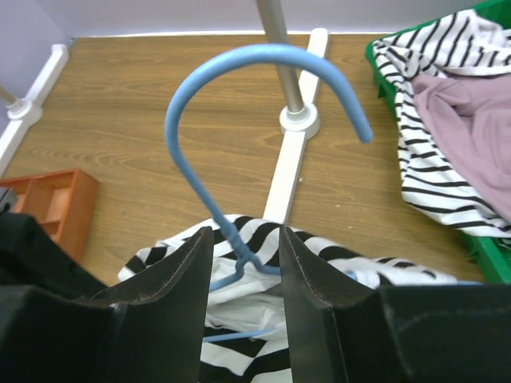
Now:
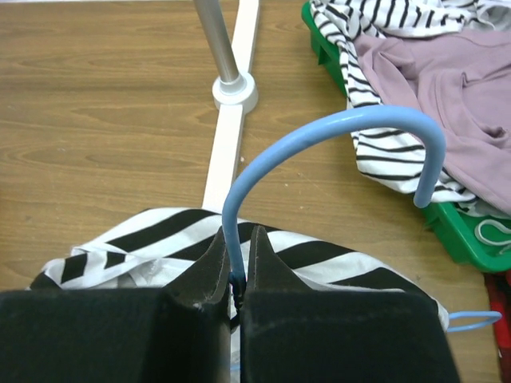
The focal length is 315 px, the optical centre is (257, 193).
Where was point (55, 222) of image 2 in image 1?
[144, 218]
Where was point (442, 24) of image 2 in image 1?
[506, 64]
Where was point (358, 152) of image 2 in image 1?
[404, 184]
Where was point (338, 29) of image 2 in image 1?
[396, 70]
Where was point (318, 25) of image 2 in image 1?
[378, 66]
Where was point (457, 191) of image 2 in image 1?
[502, 227]
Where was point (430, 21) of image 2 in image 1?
[493, 61]
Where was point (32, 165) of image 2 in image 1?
[130, 171]
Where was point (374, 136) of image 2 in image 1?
[421, 169]
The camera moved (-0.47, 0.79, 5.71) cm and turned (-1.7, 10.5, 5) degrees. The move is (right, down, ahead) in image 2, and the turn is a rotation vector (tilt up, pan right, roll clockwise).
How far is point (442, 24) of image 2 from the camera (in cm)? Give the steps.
Match in image 1: (506, 64)
Lens distortion: small
Without the rotation = (506, 64) rotated by (1.7, -10.5, -5) degrees = (415, 51)
Disparity in x = 415 - 442 = -27 px
Pixels from centre = 415 - 257 = 158 px
Depth = (focal length * move right - pixels from centre * move ahead) / disparity = (315 * (-0.47) - 158 * 5.71) / (-27) = (-148.05 - 902.18) / (-27) = -1050.23 / (-27) = 38.9 cm
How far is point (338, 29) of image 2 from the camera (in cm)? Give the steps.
Match in image 1: (396, 70)
Lens distortion: small
Without the rotation = (396, 70) rotated by (1.7, -10.5, -5) degrees = (322, 58)
Disparity in y = 58 - 29 = 29 px
Pixels from centre = 58 - 193 = -135 px
Depth = (focal length * move down - pixels from centre * move ahead) / disparity = (315 * 0.79 - (-135) * 5.71) / 29 = (248.85 - (-770.85)) / 29 = 1019.7 / 29 = 35.2 cm
